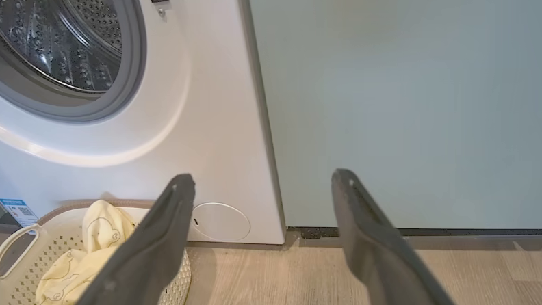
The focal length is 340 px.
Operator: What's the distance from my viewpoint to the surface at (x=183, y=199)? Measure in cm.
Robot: 9.0 centimetres
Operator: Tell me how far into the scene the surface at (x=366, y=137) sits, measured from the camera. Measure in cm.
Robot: 44.6 centimetres
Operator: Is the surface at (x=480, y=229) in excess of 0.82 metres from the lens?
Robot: no
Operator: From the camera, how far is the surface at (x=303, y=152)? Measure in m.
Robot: 0.475 metres
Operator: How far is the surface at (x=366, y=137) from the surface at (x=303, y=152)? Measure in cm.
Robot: 8.8 centimetres
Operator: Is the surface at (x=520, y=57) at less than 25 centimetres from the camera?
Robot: no
